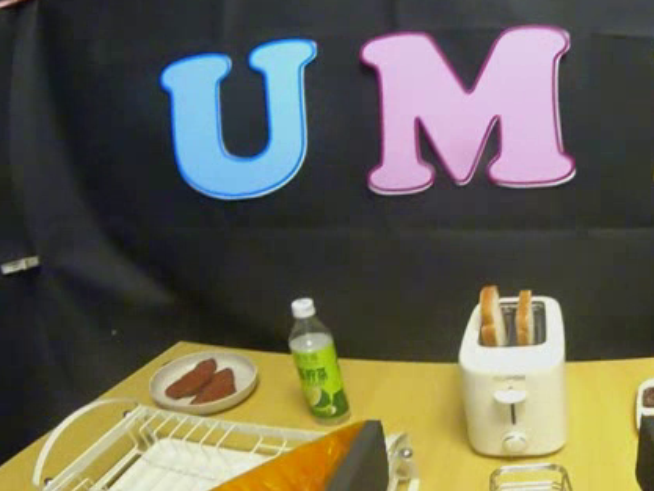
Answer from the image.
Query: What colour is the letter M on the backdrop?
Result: Pink with a darker purplish outline
Query: From the camera, how far is the white toaster at pixel x=513, y=388 (inches)?
Result: 19.9
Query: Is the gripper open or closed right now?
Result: It looks open, with an orange finger at the bottom and a dark part set well apart at the right edge.
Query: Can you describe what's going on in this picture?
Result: A light wooden table in front of a black fabric backdrop holds a toaster with bread in it, a bottle, a dish rack and a plate with two reddish-brown pieces of food. Large letters U and M hang on the backdrop. An orange, wedge-like part with a dark edge pokes in at the bottom, and it is probably part of the gripper.
